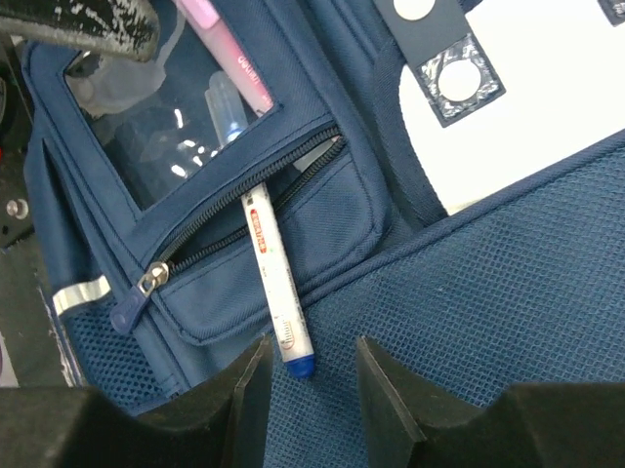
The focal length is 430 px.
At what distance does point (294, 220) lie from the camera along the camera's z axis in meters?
0.178

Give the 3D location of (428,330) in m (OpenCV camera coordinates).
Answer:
(0.042, 0.035, 0.153)

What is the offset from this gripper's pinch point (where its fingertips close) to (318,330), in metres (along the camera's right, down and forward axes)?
(0.002, 0.000, 0.023)

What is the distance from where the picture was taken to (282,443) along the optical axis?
6.64 inches

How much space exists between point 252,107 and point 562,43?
11.5 centimetres

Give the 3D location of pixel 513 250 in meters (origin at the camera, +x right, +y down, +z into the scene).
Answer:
(0.069, 0.006, 0.143)

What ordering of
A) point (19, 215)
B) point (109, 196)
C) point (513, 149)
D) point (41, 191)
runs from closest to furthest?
point (513, 149), point (109, 196), point (41, 191), point (19, 215)

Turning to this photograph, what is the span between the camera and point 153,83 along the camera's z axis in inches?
7.58

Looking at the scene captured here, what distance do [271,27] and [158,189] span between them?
85 millimetres

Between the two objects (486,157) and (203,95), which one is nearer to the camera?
(486,157)

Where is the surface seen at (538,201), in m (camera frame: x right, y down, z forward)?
(0.076, -0.011, 0.140)

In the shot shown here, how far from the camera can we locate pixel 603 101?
5.38 inches

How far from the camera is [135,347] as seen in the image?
22.2 cm

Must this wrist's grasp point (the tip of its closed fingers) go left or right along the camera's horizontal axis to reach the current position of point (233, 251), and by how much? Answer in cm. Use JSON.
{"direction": "left", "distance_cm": 3.4}

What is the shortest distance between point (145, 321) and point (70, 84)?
0.391 feet

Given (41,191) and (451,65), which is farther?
(41,191)

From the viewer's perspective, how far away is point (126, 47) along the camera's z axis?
11.5 cm

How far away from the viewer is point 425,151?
0.524 ft

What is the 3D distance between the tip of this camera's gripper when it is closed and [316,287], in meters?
0.033

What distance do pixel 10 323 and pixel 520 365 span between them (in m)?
0.323

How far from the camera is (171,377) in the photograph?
0.659 feet

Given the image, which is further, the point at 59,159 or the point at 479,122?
the point at 59,159

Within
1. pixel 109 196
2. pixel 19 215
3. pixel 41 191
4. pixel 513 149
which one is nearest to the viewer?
pixel 513 149

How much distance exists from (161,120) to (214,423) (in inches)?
6.16

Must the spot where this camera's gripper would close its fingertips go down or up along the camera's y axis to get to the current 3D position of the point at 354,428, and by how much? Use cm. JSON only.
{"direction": "down", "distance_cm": 3.6}

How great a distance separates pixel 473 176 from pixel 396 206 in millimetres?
31

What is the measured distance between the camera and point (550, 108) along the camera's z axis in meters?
0.143
